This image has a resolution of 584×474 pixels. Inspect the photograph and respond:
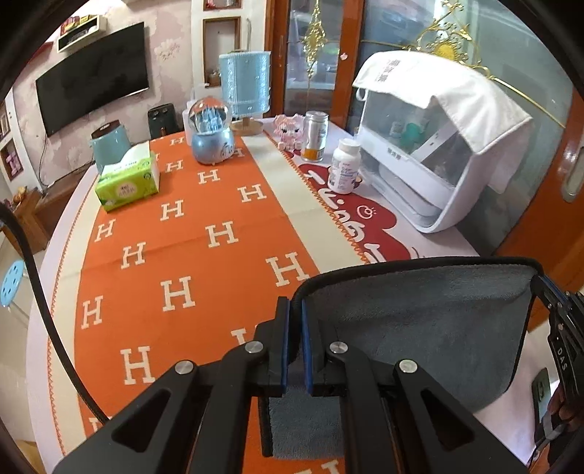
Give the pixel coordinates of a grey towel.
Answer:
[419,328]

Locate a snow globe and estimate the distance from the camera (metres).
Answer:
[211,135], 0.421 metres

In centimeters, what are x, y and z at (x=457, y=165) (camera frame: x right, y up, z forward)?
(24.2, 11.9, 24.3)

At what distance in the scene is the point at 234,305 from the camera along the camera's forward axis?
257 millimetres

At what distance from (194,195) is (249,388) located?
393 mm

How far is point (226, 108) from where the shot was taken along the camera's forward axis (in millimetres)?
403

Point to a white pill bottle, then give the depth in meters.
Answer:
[345, 166], 0.368 meters

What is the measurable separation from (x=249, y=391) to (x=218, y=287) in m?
0.22

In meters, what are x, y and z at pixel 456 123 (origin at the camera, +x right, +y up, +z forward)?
(0.205, 0.154, 0.188)

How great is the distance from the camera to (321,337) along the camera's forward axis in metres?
0.08

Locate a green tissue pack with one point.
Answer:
(127, 179)

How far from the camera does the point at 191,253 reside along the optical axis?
303mm

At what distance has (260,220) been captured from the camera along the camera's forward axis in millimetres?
352

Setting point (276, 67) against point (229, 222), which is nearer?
point (229, 222)

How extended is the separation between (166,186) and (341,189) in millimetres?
353

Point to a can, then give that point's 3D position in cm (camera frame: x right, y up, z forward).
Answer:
(314, 135), at (5.2, 24.4, 44.6)

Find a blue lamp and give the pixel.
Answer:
(245,84)

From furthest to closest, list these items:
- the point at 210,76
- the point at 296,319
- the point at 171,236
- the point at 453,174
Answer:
the point at 210,76 → the point at 171,236 → the point at 453,174 → the point at 296,319

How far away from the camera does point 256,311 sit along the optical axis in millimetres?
254

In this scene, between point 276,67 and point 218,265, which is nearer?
point 218,265

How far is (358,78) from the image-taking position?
31.5 centimetres

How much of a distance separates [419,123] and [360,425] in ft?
1.29

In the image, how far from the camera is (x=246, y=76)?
0.44 metres
